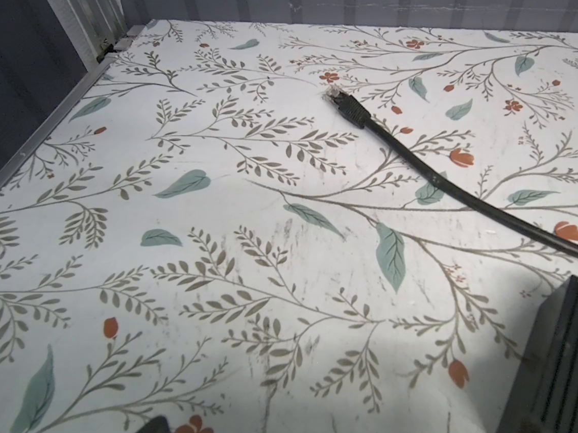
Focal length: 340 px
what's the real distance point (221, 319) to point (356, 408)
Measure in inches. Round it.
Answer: 3 in
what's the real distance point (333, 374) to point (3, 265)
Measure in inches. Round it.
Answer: 7 in
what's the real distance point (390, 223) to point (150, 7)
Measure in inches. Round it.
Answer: 15 in
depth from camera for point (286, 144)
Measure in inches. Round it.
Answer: 9 in
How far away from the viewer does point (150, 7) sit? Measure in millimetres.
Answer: 418 mm
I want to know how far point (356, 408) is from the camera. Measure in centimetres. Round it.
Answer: 13 cm
